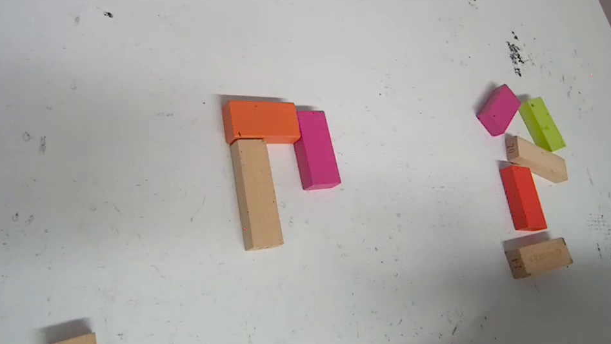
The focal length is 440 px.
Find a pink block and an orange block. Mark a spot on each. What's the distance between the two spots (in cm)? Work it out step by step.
Pink block: pixel (314, 147), depth: about 35.1 cm
Orange block: pixel (267, 121), depth: about 34.1 cm
Gap in the image plane: about 4.3 cm
Depth gap = 35.1 - 34.1 = 1.0 cm
Total distance = sqrt(gap in the image plane^2 + depth gap^2) = sqrt(4.3^2 + 1.0^2) = 4.4 cm
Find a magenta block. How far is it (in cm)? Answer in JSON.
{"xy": [499, 110], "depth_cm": 47.6}
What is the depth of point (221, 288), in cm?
29.4
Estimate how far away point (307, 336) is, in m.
0.306
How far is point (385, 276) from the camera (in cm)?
35.1
